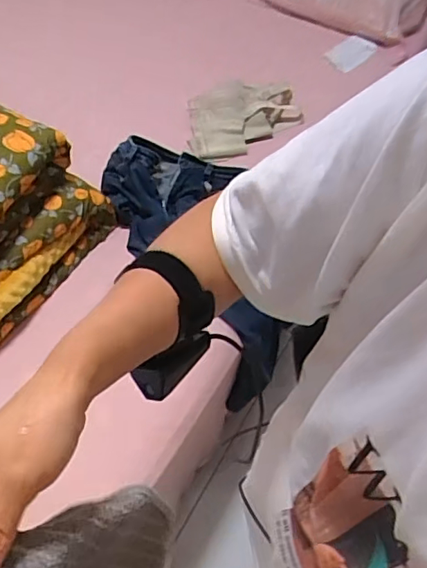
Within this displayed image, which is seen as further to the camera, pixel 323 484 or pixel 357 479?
pixel 323 484

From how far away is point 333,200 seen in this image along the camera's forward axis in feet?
0.973

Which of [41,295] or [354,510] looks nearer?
[354,510]

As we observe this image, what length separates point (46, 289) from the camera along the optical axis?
0.999 m

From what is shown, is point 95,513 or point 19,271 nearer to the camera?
point 95,513

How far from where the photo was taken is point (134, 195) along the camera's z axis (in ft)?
3.492

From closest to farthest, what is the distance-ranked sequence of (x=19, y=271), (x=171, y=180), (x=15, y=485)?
(x=15, y=485) → (x=19, y=271) → (x=171, y=180)

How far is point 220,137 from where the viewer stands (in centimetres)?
128.4

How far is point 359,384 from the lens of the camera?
12.22 inches

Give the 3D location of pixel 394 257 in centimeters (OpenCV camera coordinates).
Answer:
(8.9, -1.3, 27.0)

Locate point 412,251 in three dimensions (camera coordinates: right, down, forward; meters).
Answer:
(0.094, -0.015, 0.258)

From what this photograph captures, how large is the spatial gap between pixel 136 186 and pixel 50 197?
0.544 feet

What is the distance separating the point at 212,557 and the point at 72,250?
2.487 ft

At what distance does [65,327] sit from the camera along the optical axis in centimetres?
100.3

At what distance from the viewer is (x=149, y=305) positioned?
1.138 feet

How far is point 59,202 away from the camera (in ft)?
3.222

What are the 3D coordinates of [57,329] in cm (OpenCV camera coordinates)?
(-29.3, 8.5, 98.9)

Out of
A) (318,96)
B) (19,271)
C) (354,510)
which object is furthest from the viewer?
(318,96)

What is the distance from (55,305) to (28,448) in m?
0.780

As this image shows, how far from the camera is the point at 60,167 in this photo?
0.997 meters

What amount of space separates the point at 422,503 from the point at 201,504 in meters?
1.052

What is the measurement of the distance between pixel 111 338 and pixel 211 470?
1.019 metres

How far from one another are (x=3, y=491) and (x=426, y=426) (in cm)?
20.4
